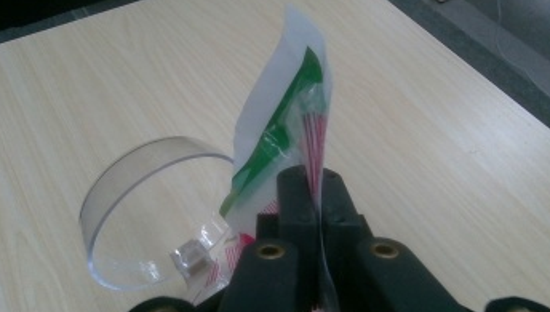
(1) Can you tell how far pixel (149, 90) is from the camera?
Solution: approx. 15.1 in
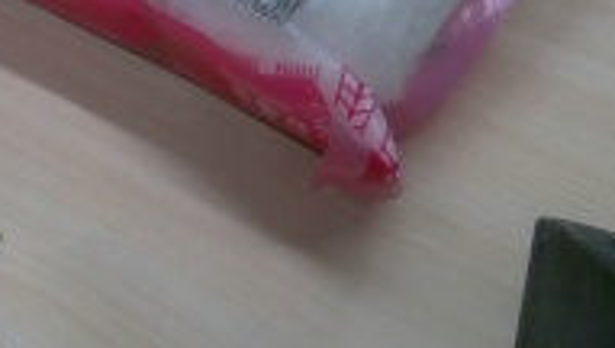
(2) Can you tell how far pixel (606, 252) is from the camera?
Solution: approx. 3.4 in
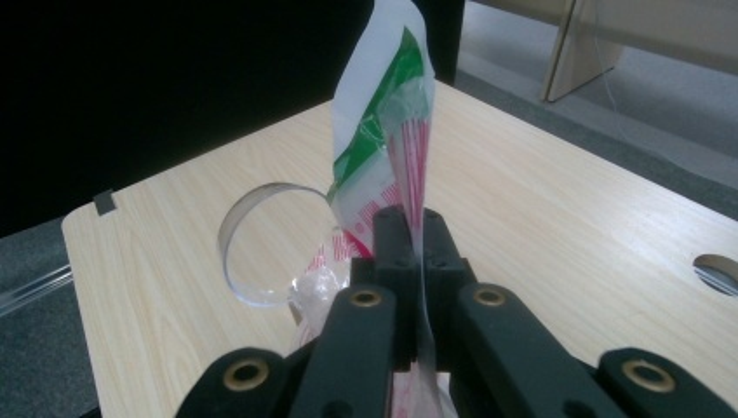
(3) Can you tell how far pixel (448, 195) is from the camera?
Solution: approx. 18.2 in
